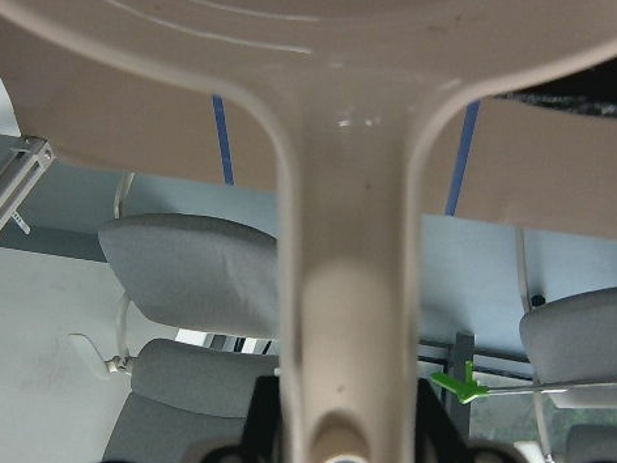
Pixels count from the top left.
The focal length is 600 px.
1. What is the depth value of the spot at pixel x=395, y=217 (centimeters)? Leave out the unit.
12.2
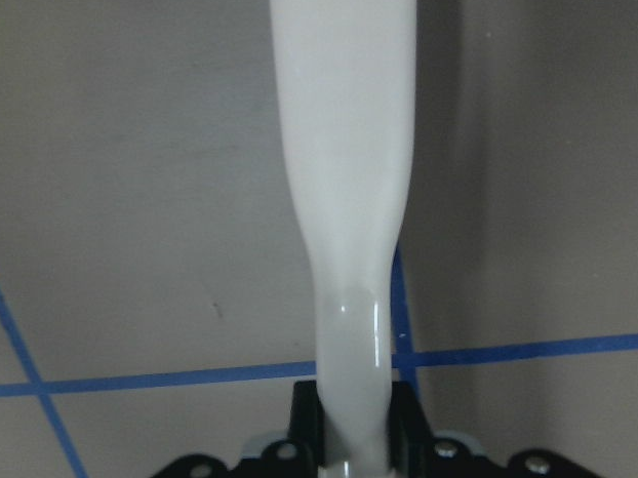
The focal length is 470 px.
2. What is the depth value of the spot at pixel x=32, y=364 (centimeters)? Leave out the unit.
30.2
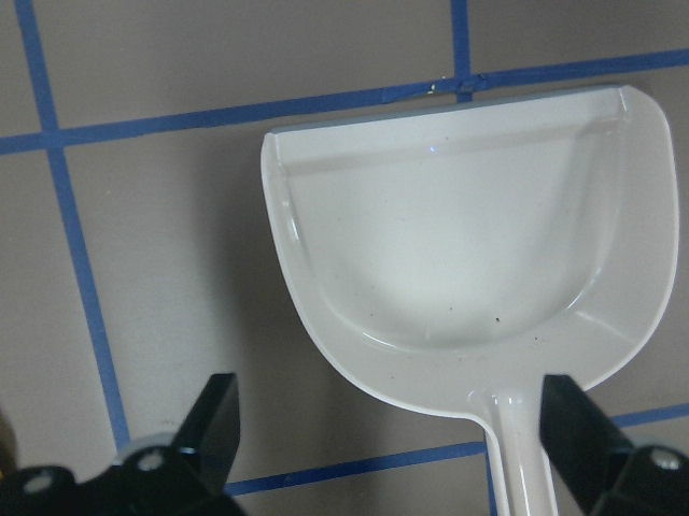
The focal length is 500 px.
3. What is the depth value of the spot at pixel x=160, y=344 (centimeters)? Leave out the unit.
30.4
